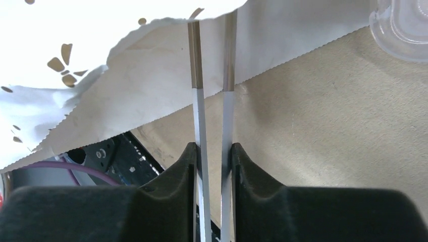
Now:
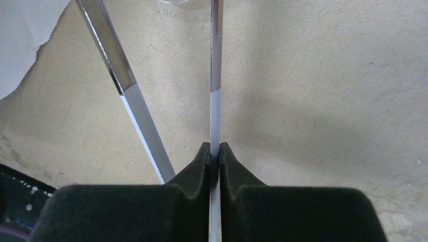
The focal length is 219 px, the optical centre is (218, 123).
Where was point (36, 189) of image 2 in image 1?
[144, 159]
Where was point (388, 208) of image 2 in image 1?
out of view
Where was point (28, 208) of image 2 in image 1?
[131, 170]
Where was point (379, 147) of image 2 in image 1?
out of view
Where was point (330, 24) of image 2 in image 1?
out of view
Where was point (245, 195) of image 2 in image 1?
on the gripper
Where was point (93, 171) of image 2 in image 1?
hidden
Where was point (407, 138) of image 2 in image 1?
out of view
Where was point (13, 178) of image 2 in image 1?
[130, 142]
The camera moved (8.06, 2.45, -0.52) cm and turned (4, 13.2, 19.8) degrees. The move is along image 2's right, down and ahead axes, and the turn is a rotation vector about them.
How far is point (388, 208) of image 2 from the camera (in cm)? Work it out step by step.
Match in image 1: out of view, so can't triangulate
Depth ≈ 16.9 cm
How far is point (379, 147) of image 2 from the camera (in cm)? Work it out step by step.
Match in image 1: out of view, so can't triangulate
Depth ≈ 15.4 cm
